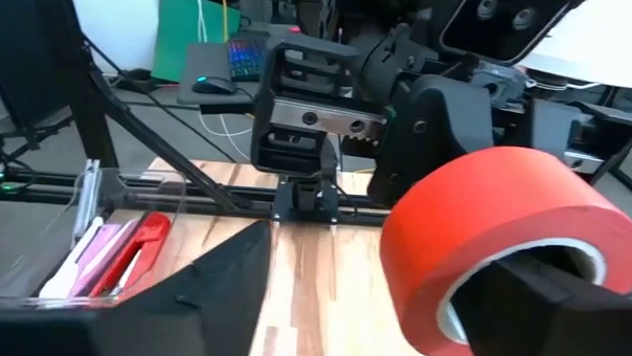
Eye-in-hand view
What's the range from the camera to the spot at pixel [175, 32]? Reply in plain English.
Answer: The spot at pixel [175, 32] is at a depth of 321.2 centimeters.
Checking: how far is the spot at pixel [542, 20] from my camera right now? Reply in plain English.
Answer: The distance between the lens and the spot at pixel [542, 20] is 13.7 centimeters.
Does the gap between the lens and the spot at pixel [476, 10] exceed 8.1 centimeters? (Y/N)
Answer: Y
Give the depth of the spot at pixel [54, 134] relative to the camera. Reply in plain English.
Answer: The spot at pixel [54, 134] has a depth from the camera of 253.9 centimeters.
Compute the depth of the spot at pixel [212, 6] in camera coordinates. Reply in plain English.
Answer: The depth of the spot at pixel [212, 6] is 315.1 centimeters.
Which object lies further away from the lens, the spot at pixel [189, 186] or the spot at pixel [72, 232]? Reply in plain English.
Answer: Between the spot at pixel [189, 186] and the spot at pixel [72, 232], the more distant from the lens is the spot at pixel [189, 186].
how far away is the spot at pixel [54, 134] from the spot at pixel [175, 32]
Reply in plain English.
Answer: The direct distance between the spot at pixel [175, 32] and the spot at pixel [54, 134] works out to 139.0 centimeters.
